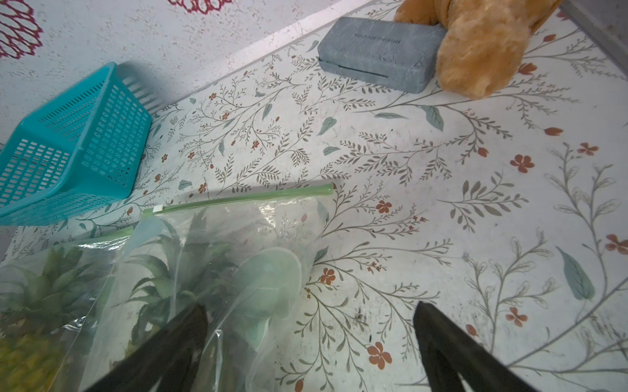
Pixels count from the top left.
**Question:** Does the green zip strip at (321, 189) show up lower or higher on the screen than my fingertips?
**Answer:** In the image, the green zip strip at (321, 189) appears higher than the fingertips.

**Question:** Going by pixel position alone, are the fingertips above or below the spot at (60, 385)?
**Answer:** In the photo, the fingertips are above the spot at (60, 385).

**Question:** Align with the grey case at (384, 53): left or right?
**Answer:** Looks like right.

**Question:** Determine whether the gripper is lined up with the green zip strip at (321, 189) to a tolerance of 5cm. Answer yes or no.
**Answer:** Yes.

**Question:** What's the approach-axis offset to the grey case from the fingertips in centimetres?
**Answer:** 25.0cm from the fingertips.

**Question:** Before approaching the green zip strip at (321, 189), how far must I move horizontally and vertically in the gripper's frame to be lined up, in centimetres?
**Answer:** It's 1.0cm right and 2.1cm down in the gripper's frame.

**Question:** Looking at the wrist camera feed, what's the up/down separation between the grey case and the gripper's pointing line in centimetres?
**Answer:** About 11.0cm up.

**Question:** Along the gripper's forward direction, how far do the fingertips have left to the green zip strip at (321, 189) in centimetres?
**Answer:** Around 16.1cm forward.

